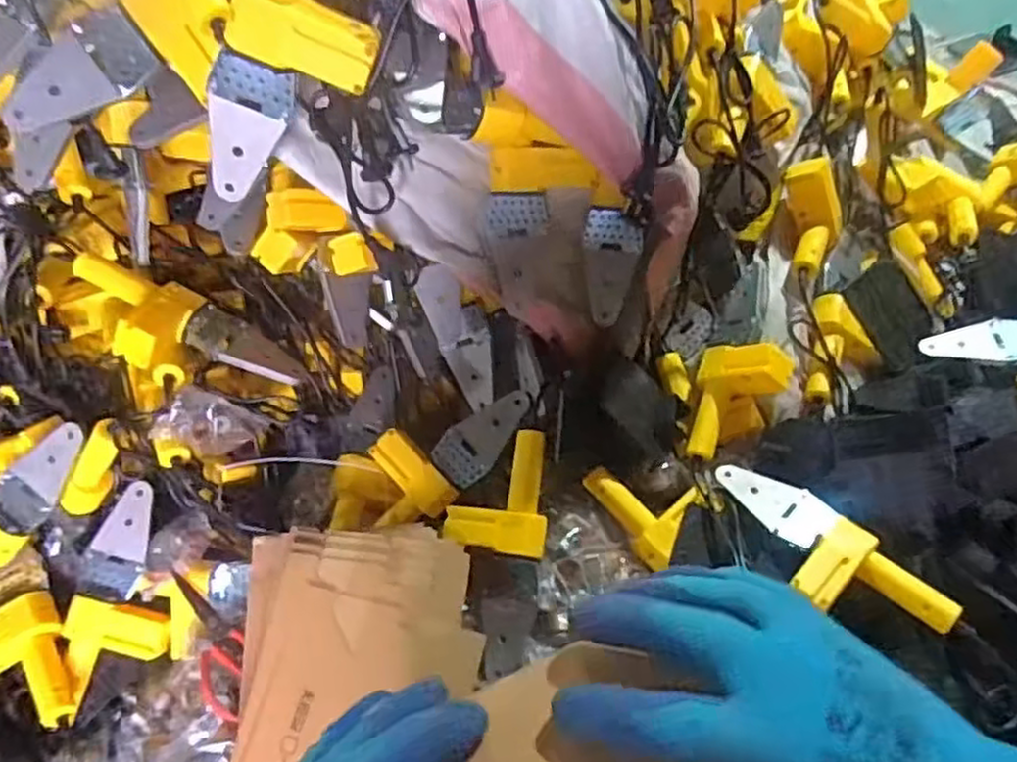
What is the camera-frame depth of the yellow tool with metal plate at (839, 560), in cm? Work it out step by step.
Edge pixels: (734, 465), (944, 635)
Real size parallel to the image plane ≈ 29.5 cm
Size in the image = √((944 − 734)² + (635 − 465)²) = 270 px
Focal length ≈ 740 px
Distance from the camera = focal length × real size / size in the image = 740 × 29.5 / 270 = 80.9 cm
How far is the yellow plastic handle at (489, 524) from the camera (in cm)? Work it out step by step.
Edge pixels: (523, 429), (522, 558)
Real size parallel to the image plane ≈ 14.9 cm
Size in the image = √((523 − 522)² + (558 − 429)²) = 129 px
Distance from the camera = focal length × real size / size in the image = 740 × 14.9 / 129 = 85.5 cm
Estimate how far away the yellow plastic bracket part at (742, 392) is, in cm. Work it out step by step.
Edge pixels: (711, 347), (710, 460)
Real size parallel to the image plane ≈ 13.7 cm
Size in the image = √((711 − 710)² + (460 − 347)²) = 113 px
Distance from the camera = focal length × real size / size in the image = 740 × 13.7 / 113 = 89.7 cm
